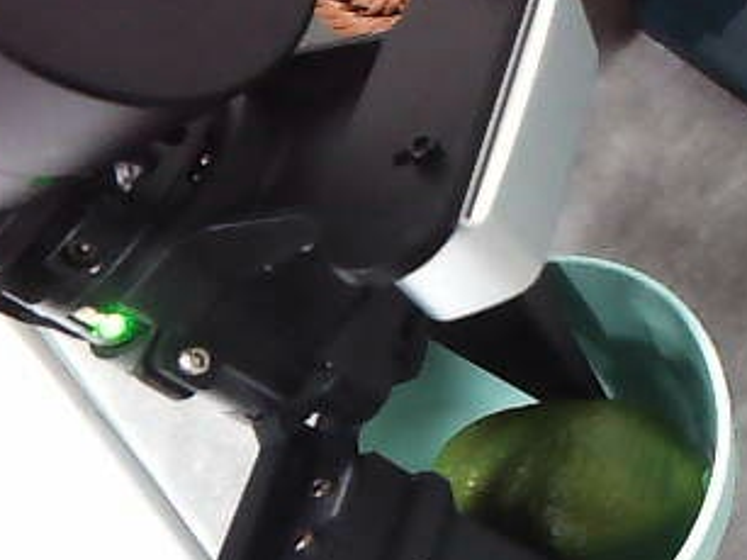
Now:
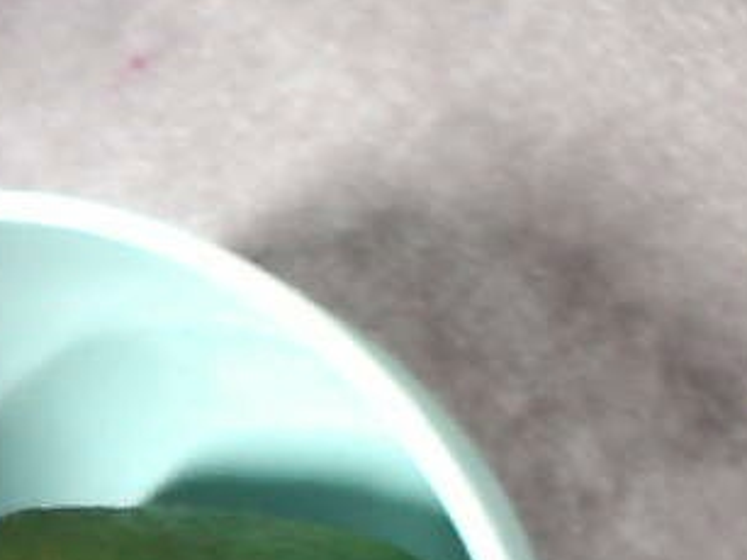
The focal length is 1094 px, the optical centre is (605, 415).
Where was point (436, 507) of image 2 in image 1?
[679, 418]
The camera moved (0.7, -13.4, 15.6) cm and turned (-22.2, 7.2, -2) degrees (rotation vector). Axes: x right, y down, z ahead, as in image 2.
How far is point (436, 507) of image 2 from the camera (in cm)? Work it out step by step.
Same point in image 1: (679, 418)
Lens distortion: small
Corrected for the turn = (679, 418) rotated by (22.2, -7.2, 2) degrees = (548, -28)
Disparity in y = -28 − 507 = -535 px
Pixels from centre = -28 − 415 = -443 px
Depth = (focal length × move down − pixels from centre × move ahead) / disparity = (1094 × (-13.4) − (-443) × 15.6) / (-535) = (-14659.6 − (-6910.8)) / (-535) = -7748.8 / (-535) = 14.5 cm
